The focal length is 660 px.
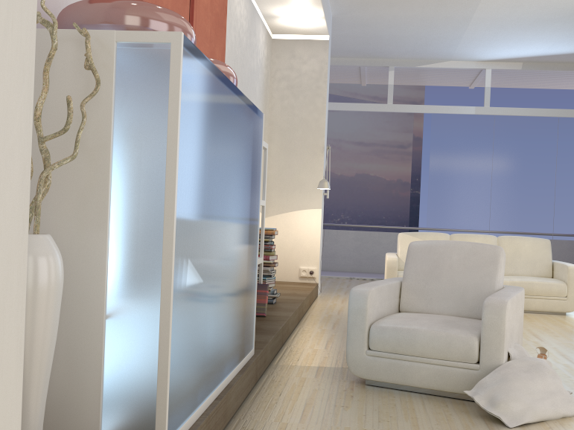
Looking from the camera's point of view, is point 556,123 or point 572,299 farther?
point 556,123

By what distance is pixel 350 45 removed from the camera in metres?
9.89

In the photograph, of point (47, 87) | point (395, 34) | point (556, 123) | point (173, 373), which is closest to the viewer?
point (47, 87)

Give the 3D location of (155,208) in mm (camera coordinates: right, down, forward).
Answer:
(-430, -20, 2190)

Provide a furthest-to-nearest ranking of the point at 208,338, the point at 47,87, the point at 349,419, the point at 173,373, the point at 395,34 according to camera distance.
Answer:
the point at 395,34 > the point at 349,419 > the point at 208,338 > the point at 173,373 > the point at 47,87

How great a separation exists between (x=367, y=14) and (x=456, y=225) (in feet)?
12.6

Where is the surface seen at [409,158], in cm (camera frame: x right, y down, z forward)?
(326, -150, 1754)

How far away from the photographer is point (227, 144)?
292 centimetres

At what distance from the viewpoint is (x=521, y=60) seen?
404 inches

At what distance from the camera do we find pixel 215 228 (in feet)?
9.04

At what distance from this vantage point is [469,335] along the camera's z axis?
3579 millimetres

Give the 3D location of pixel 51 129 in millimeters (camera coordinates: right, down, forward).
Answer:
(-779, -285, 2230)

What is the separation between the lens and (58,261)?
1990 mm

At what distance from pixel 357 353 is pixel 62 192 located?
7.17 ft

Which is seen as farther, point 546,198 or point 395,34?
point 546,198

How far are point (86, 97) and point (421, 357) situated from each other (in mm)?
2415

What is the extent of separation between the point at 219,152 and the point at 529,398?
1.97 metres

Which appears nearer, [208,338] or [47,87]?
[47,87]

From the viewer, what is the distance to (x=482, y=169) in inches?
412

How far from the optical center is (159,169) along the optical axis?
2190mm

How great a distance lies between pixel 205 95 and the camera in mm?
2504

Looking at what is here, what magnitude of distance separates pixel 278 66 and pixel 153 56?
6.22m

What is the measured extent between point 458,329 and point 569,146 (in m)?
7.70
